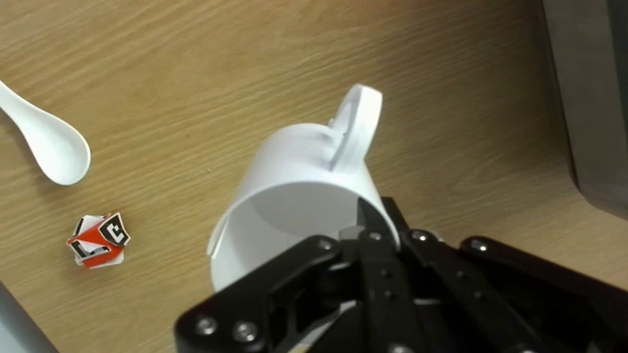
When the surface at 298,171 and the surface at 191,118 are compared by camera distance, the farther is the surface at 191,118.
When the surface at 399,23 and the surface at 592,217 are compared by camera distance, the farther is the surface at 592,217.
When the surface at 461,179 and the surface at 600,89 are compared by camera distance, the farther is the surface at 461,179.
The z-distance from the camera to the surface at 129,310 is 35 cm.
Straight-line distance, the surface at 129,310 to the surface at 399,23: 37 cm.
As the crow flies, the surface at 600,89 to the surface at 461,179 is 13 cm.
